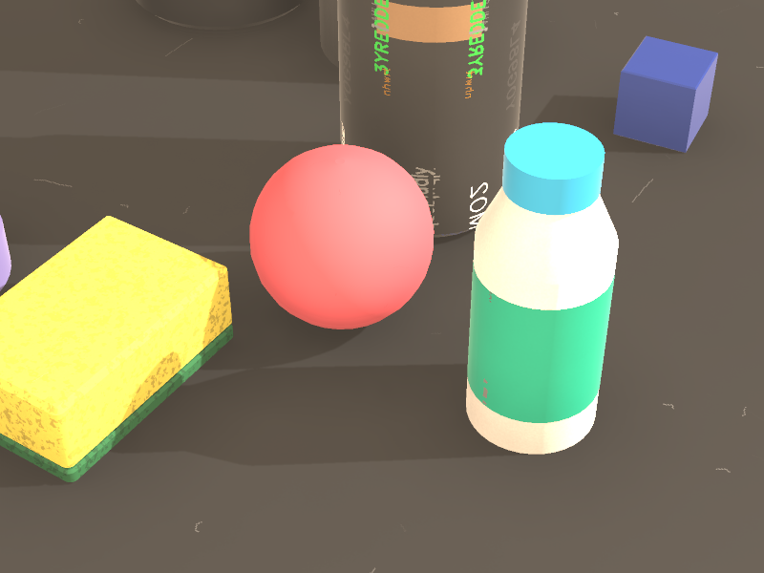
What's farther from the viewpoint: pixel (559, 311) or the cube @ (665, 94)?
cube @ (665, 94)

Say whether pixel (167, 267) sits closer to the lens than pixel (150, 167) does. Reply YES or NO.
YES

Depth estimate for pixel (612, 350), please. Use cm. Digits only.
51.9

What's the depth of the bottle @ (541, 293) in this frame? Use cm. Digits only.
43.4

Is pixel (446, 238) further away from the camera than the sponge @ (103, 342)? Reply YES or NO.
YES

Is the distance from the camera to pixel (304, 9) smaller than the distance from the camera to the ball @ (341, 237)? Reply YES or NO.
NO

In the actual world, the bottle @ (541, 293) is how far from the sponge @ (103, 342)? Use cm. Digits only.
14.7

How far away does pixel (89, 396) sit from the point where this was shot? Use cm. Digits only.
45.8

